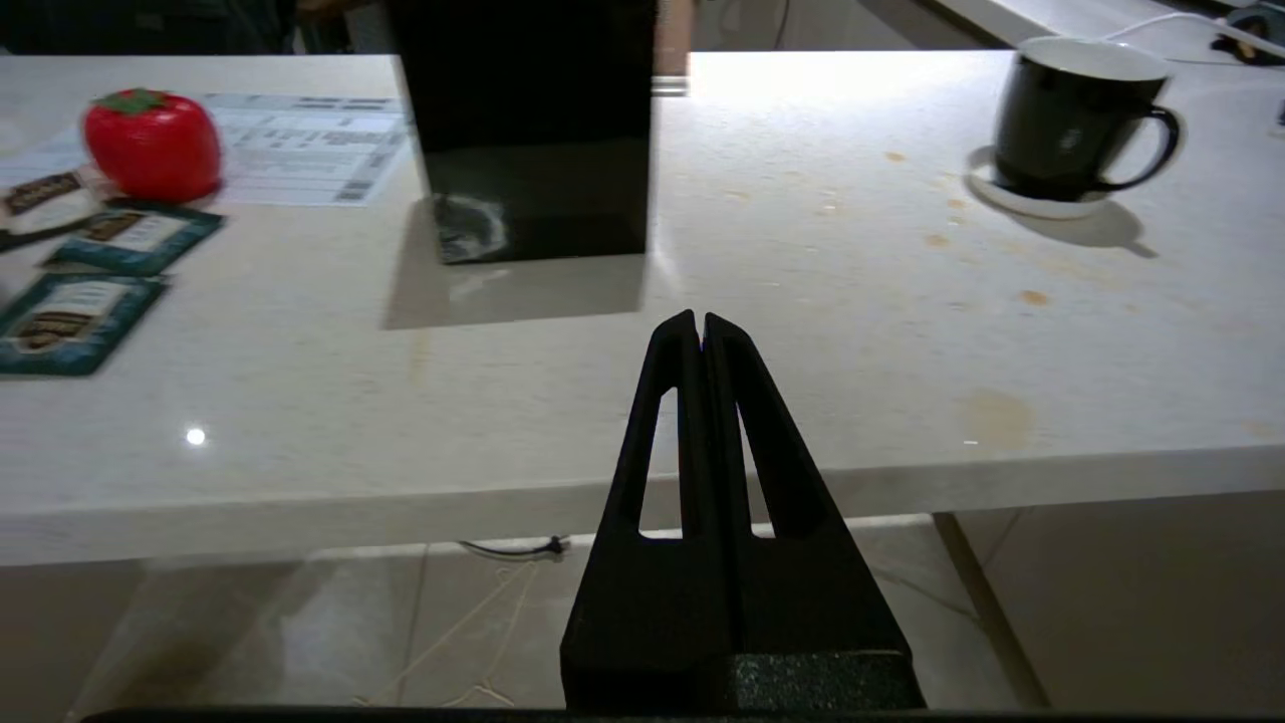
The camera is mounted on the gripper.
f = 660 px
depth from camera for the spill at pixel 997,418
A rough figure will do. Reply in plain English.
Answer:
It's about 13 inches away.
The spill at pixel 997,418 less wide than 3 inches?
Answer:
Yes.
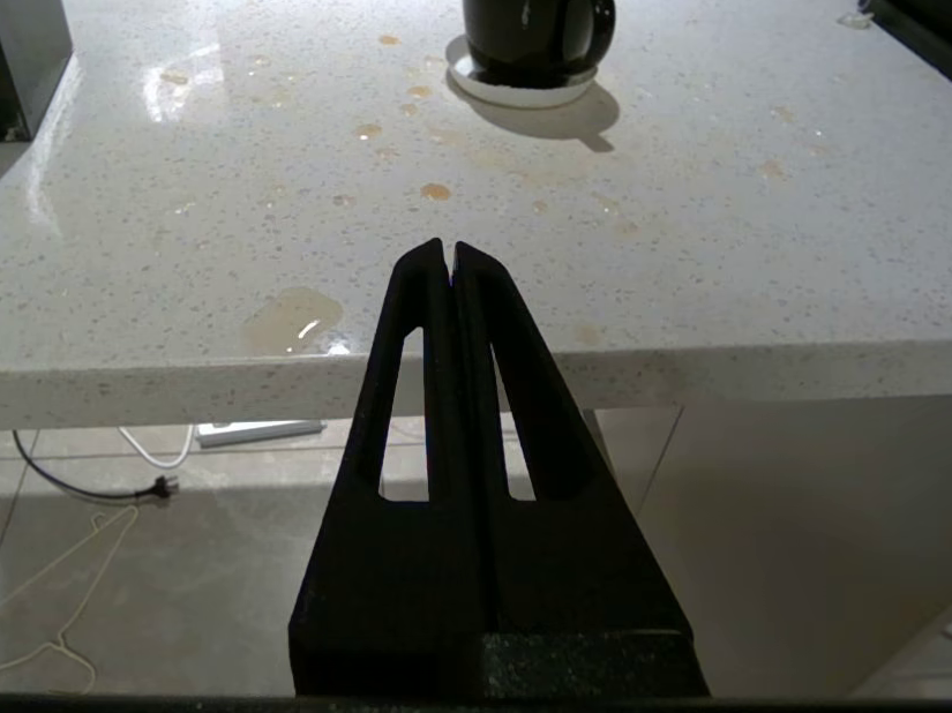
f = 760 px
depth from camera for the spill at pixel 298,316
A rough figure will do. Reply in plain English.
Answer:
It's about 13 inches away.
